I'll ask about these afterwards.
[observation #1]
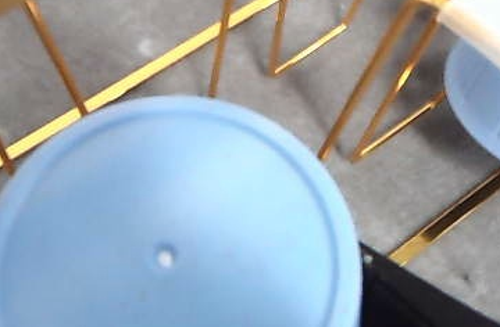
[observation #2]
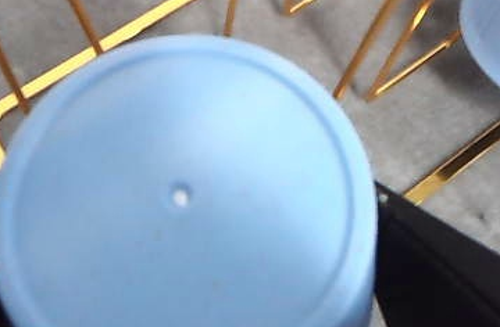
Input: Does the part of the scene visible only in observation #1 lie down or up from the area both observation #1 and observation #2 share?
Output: up
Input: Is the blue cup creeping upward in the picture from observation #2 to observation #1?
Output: no
